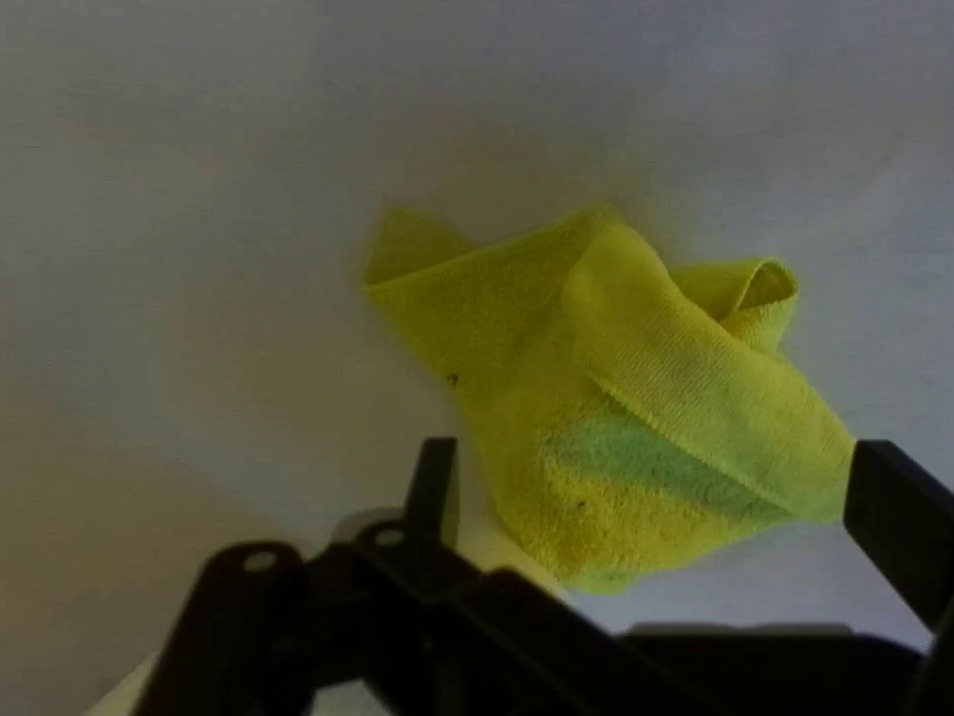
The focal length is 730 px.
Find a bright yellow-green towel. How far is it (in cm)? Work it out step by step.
Location: (662, 444)
Edges: (563, 221), (674, 566)
Span in pixels = √((674 − 563)² + (566 − 221)²) = 362 px
Actual span ≈ 16.6 cm
Distance from the camera = focal length × actual span / span in pixels = 730 × 16.6 / 362 = 33.5 cm
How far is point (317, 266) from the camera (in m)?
0.384
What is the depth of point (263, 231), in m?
0.386
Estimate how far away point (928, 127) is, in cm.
29.8
